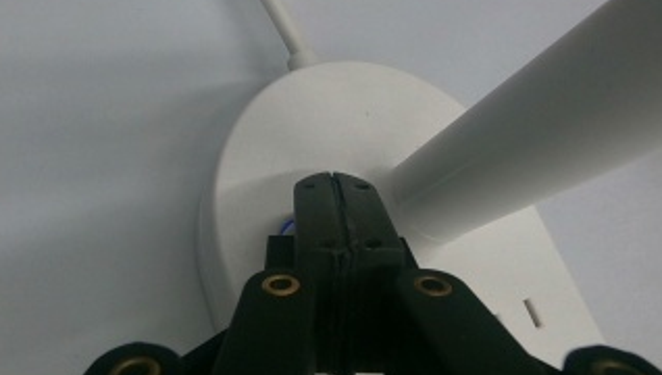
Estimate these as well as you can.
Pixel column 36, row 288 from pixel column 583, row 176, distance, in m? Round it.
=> Taking depth into account, pixel column 36, row 288 and pixel column 583, row 176 are 0.12 m apart.
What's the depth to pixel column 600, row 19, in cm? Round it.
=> In camera coordinates, pixel column 600, row 19 has a depth of 6 cm.
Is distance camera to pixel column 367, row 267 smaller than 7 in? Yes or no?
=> yes
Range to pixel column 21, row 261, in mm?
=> Measured from the camera, pixel column 21, row 261 is 109 mm away.
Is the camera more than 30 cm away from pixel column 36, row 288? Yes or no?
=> no
